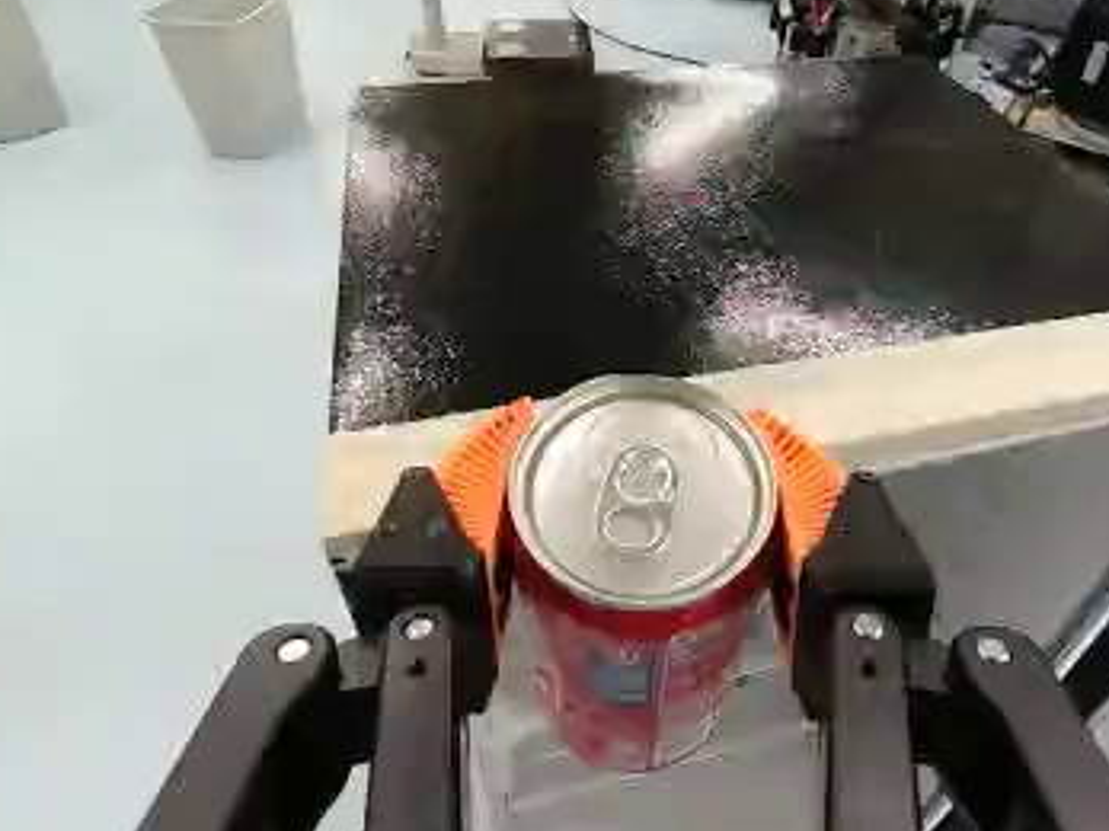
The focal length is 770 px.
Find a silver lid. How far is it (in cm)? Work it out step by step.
Position in the image: (643, 481)
Opposite edges: (509, 493), (775, 493)
Span in the image = 775 - 509 = 266 px
Actual span: about 5.6 cm
Distance = focal length * actual span / span in the image = 770 * 5.6 / 266 = 16.2 cm
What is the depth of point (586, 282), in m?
0.401
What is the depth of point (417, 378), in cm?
34.4
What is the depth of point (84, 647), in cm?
102.5
